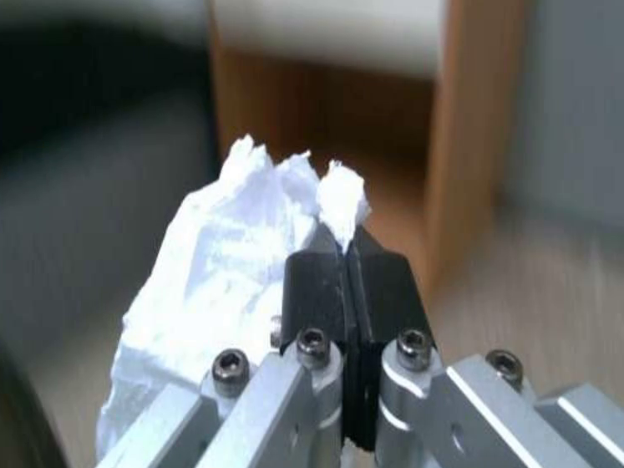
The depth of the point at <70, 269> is fifty-five centimetres.
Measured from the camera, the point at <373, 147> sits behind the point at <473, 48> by forty-eight centimetres.
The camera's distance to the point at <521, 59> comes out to seventy centimetres.
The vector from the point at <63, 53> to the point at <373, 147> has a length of sixty-five centimetres.
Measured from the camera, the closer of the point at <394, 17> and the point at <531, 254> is the point at <394, 17>.
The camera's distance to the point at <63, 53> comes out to fifty-one centimetres.
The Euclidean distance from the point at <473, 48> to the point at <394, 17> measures ten centimetres.
